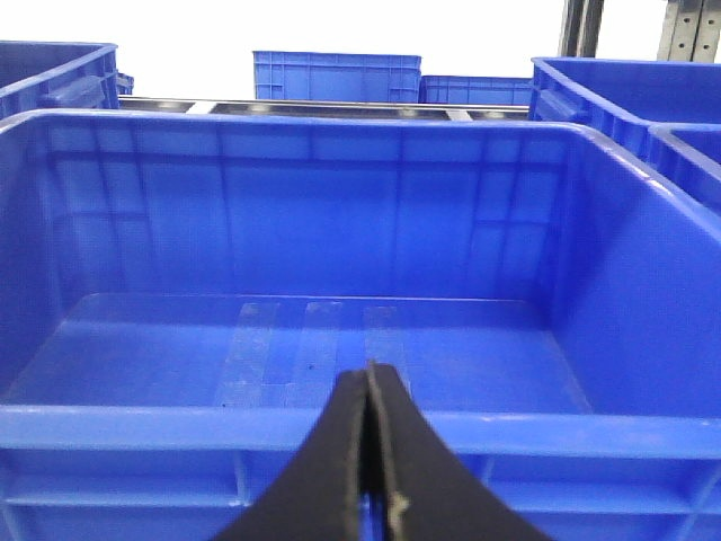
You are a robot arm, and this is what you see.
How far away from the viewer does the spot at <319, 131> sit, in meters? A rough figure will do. 0.40
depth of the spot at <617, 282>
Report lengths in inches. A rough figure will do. 13
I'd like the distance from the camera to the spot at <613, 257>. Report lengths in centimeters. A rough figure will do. 34
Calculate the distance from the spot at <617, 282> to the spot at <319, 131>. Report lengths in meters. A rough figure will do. 0.22
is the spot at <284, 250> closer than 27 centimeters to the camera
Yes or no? No.
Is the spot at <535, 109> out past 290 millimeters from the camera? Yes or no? Yes.
